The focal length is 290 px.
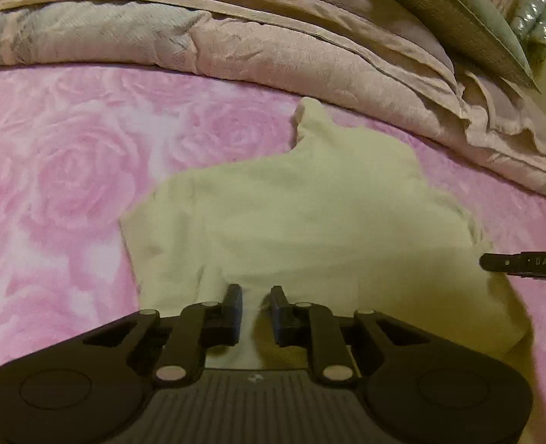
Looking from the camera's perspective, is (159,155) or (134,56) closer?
(159,155)

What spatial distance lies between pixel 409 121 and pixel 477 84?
186 millimetres

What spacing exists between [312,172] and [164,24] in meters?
0.238

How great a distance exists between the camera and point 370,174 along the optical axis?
257 millimetres

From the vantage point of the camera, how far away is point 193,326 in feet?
0.270

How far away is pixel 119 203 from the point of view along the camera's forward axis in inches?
6.88

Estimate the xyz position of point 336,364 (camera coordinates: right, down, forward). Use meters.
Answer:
(0.016, 0.035, 0.063)

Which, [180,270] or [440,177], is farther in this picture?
[440,177]

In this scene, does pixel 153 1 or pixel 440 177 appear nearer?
pixel 153 1

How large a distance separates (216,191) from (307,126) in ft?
0.404

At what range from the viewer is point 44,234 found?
14.0 cm

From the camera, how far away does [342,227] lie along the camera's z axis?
0.672 ft

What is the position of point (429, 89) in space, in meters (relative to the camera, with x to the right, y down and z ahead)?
(0.227, -0.189, 0.331)

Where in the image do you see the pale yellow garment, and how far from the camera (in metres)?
(298, 215), 0.201 metres

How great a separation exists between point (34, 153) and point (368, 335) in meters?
0.261

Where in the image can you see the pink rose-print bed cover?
(50,169)

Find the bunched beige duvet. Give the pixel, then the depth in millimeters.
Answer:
[298, 55], 291 millimeters

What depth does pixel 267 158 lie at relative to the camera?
0.221 meters

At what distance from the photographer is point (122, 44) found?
24.6 cm

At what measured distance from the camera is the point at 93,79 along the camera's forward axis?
0.243m
